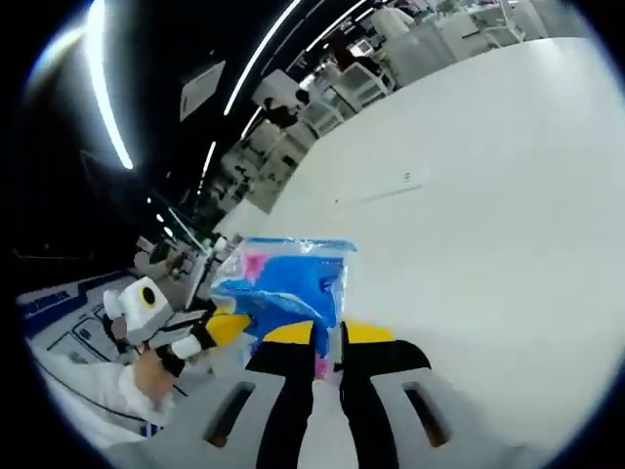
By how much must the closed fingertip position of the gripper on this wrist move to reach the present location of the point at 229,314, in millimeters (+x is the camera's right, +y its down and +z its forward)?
(-110, 35, 59)

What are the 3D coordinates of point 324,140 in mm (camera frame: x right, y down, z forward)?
(1, -462, 1021)

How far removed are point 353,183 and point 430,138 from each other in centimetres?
22.1

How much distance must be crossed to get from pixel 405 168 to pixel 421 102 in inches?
12.18

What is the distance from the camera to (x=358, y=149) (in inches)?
24.02

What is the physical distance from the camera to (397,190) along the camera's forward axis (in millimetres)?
363

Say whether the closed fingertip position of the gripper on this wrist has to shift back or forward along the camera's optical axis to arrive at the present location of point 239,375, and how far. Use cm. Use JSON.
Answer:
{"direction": "back", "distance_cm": 7.7}

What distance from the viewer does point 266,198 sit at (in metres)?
4.717

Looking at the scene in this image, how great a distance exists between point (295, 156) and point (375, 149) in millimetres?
4301

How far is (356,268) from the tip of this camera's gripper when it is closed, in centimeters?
20.8

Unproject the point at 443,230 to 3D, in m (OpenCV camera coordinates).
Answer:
(0.160, 0.003, 0.245)

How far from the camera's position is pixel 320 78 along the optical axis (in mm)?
2846

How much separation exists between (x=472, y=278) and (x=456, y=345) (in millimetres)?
74

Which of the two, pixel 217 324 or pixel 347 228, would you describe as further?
pixel 347 228

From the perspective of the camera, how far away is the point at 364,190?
0.452m

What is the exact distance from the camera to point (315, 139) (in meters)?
3.592

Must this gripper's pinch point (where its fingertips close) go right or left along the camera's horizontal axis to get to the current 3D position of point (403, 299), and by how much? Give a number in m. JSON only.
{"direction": "right", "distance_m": 0.088}

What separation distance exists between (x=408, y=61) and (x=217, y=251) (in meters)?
1.502

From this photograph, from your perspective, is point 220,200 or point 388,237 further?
point 220,200

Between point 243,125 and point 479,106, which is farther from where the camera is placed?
point 243,125

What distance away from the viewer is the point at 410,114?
49.3 cm

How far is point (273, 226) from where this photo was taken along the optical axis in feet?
2.594

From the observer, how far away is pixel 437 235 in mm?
249

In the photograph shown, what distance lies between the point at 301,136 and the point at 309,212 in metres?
3.428

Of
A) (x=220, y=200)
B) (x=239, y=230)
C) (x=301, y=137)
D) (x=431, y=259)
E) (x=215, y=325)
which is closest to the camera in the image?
(x=215, y=325)

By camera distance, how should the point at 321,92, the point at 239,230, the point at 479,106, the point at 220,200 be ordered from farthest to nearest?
the point at 220,200
the point at 321,92
the point at 239,230
the point at 479,106

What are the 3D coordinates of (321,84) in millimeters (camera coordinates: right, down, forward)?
(-46, -2445, 2914)
